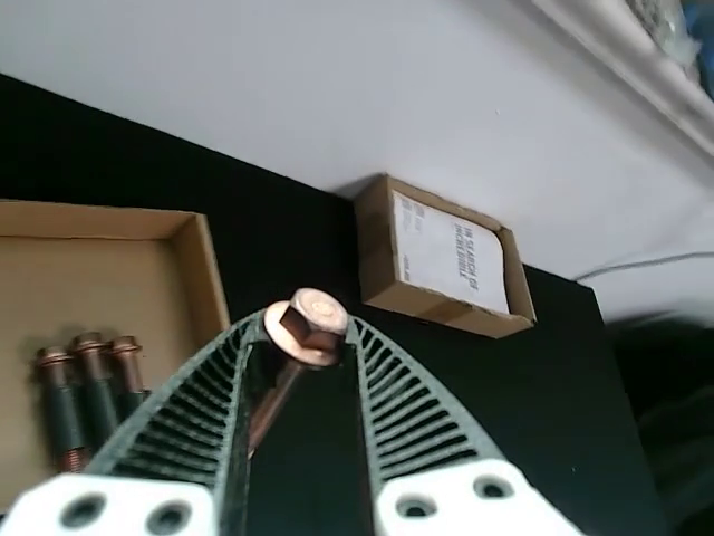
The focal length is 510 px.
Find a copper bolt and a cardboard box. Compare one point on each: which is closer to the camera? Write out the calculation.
Copper bolt: at (125, 346), depth ≈ 28.7 cm
Cardboard box: at (385, 290), depth ≈ 42.6 cm
Comparison: 28.7 < 42.6
Closer: copper bolt
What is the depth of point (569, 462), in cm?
52.0
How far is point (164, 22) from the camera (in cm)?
29.8
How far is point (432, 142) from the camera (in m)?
0.41
